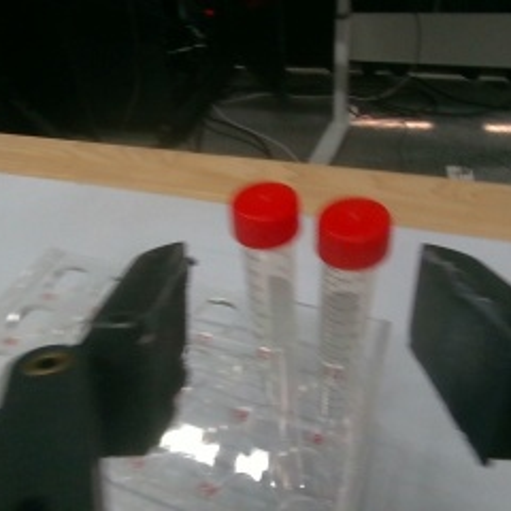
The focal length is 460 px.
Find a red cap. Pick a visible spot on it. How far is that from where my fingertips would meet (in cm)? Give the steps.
Where the fingertips would meet: pixel (291, 281), depth ≈ 11.2 cm
Red cap: pixel (354, 220), depth ≈ 12.5 cm
Forward = object depth - fingertip depth = 12.5 - 11.2 = 1.3 cm
Right of the fingertips ≈ 1.8 cm
Down from the fingertips ≈ -1.6 cm
Distance = sqrt(forward^2 + right^2 + down^2) = sqrt(1.3^2 + 1.8^2 + (-1.6)^2) = 2.7 cm
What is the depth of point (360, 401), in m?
0.142
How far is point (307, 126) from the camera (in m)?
1.763
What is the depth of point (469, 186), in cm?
37.5
